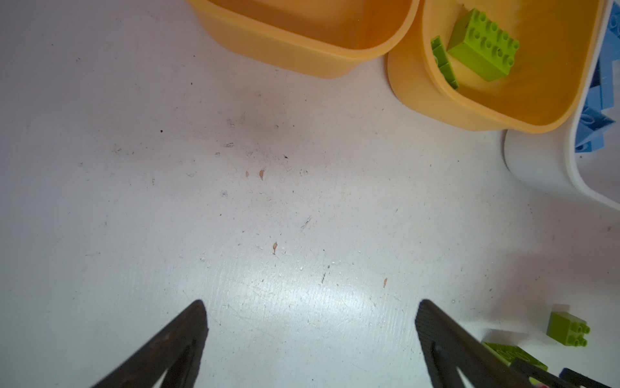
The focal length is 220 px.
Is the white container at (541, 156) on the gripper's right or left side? Right, that's it.
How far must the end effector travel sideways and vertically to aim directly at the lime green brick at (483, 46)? Correction is 6 inches to the right and 4 inches up.
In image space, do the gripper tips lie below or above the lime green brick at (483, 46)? The gripper tips appear below the lime green brick at (483, 46) in the image.
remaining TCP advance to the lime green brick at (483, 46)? Still 7 inches.
